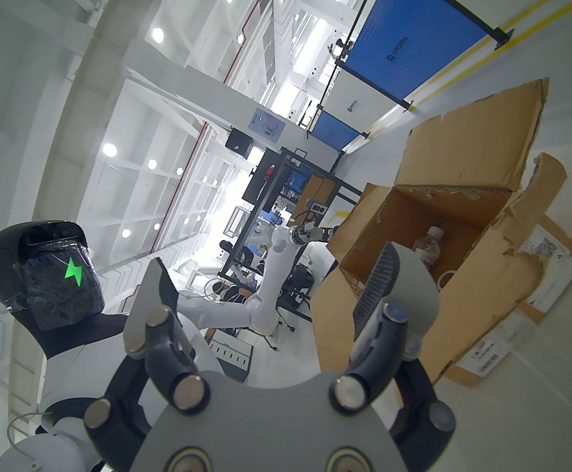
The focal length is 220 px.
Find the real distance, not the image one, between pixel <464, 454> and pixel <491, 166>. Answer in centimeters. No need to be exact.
37cm.

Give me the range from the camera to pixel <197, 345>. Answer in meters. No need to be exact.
0.49m.

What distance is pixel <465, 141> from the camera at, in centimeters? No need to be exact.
27cm.

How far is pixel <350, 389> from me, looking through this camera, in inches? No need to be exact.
2in.

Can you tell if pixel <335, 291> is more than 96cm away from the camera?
No.

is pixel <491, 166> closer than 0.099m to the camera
No.

